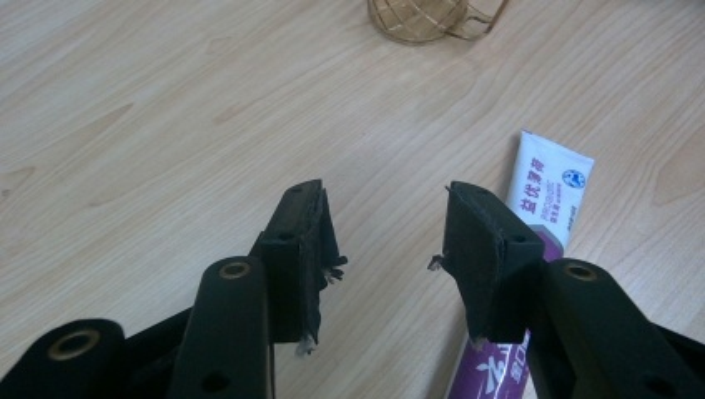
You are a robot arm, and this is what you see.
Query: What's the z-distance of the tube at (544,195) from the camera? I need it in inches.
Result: 7.7 inches
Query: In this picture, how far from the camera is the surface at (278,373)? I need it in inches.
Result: 7.1 inches
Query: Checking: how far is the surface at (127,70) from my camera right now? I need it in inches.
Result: 10.2 inches
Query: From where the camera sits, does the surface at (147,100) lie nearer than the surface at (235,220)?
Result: no
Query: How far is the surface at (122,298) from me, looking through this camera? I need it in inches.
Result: 7.8 inches
